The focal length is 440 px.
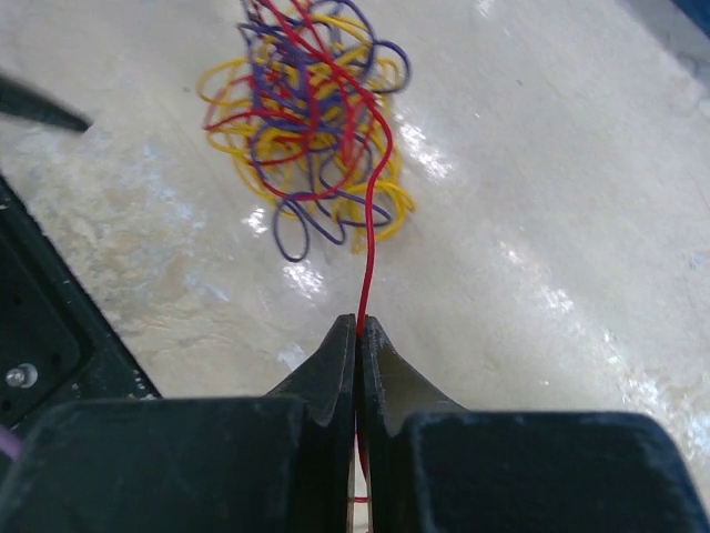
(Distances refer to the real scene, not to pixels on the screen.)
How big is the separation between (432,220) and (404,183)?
0.073 ft

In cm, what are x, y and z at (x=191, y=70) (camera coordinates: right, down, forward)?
(-9.3, -10.9, 23.3)

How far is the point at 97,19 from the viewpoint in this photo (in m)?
0.24

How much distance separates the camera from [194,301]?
0.23m

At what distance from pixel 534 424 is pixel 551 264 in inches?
7.11

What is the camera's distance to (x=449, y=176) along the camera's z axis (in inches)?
8.13

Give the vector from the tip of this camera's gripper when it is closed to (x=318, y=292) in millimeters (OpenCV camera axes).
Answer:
(-21, -8, 67)

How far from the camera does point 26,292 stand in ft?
0.78

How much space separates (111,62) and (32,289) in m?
0.13

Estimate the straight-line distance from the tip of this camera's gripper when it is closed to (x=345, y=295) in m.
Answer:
0.07

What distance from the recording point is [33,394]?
234mm

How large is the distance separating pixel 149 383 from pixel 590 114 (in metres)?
0.26

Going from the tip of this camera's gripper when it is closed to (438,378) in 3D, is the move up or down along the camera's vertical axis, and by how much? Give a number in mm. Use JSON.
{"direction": "down", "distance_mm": 31}

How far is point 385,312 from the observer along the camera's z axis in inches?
8.28

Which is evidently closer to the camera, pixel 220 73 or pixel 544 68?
pixel 544 68

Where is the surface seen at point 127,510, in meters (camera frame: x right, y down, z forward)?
(-0.016, 0.016, 0.029)

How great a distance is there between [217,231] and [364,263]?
8.0cm

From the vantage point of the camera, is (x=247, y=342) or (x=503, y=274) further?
(x=247, y=342)

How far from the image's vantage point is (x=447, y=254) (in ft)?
0.68

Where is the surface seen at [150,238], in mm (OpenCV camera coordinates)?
(-115, -19, 234)

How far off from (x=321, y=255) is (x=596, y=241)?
5.01 inches

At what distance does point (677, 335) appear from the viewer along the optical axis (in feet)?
0.61

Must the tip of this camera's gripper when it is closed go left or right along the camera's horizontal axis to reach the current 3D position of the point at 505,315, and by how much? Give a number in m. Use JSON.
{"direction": "right", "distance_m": 0.066}

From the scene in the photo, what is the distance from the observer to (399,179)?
21.1 centimetres
